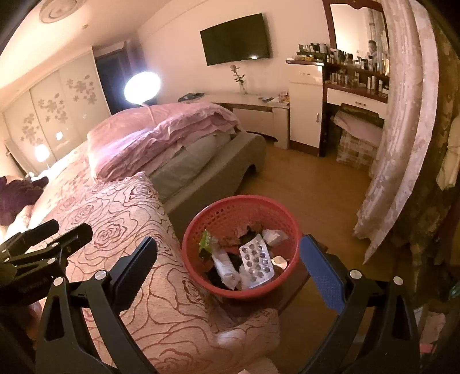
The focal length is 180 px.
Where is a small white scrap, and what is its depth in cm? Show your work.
Position in the image: (273, 236)
Edge pixels: (269, 229), (280, 244)
Apparent size = √((280 - 269)² + (244 - 229)²) = 19 px
Real size ≈ 3.6 cm
Depth = focal length · real size / apparent size = 180 · 3.6 / 19 = 34.1 cm
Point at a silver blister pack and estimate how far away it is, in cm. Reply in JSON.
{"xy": [256, 265], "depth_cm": 28.7}
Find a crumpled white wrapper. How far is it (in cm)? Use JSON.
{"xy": [227, 266], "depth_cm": 27.4}
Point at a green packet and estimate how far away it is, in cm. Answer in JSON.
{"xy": [205, 240], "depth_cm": 32.5}
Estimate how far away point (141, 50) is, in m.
2.530
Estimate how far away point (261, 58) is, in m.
1.437
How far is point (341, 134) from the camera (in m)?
1.140
